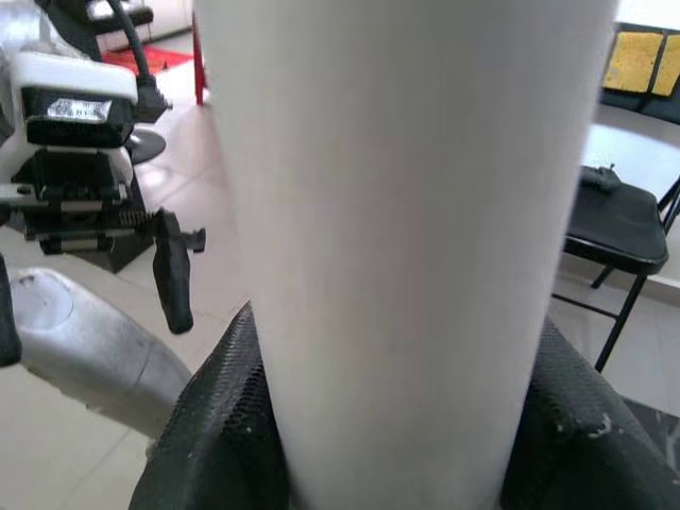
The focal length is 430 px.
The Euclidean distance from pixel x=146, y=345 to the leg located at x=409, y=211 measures 51 cm.
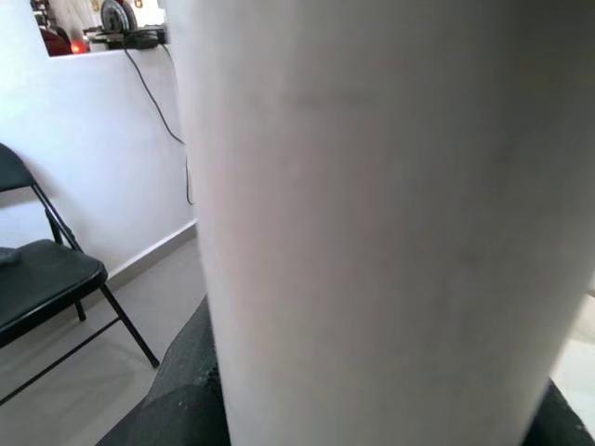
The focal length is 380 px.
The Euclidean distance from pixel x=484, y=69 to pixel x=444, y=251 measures 3 cm.
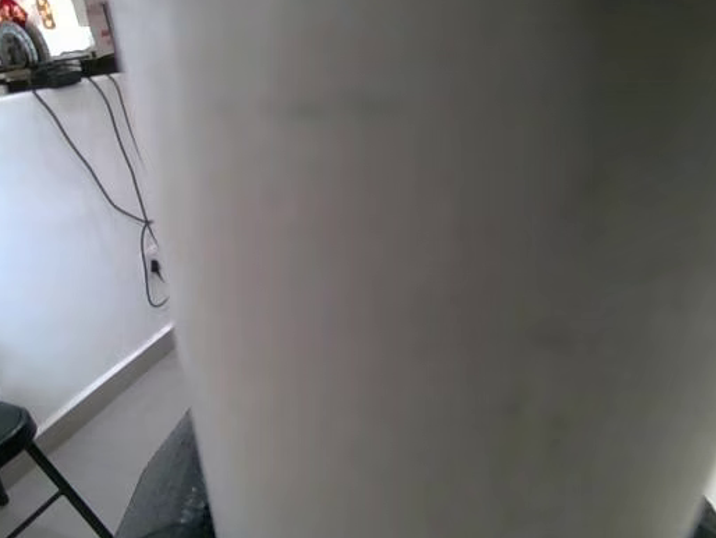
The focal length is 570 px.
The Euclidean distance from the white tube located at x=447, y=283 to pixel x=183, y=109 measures 3 cm.
